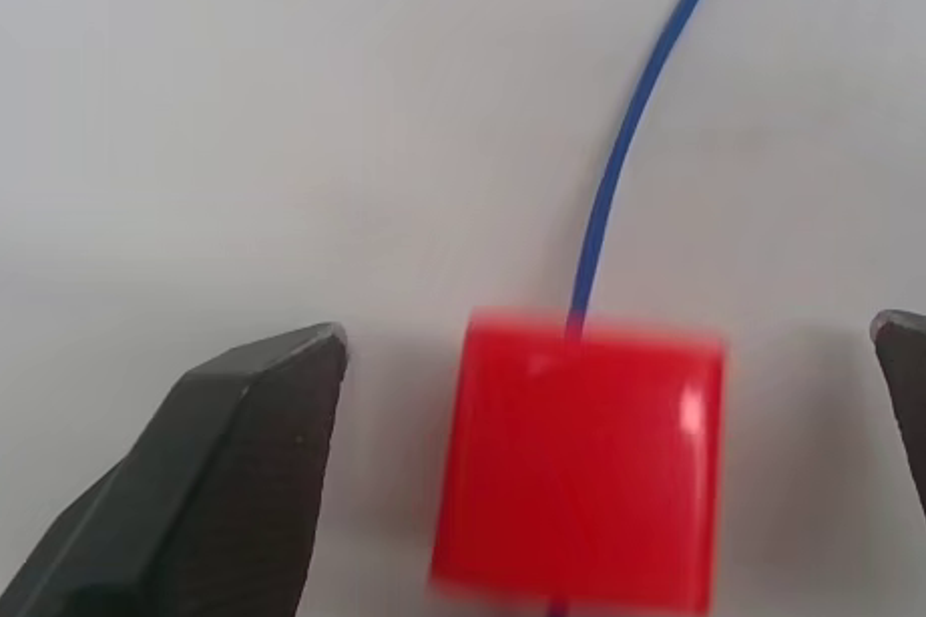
the red block near [583, 463] depth - 8.5 cm
the red block near [583, 463] est. width - 3.0 cm
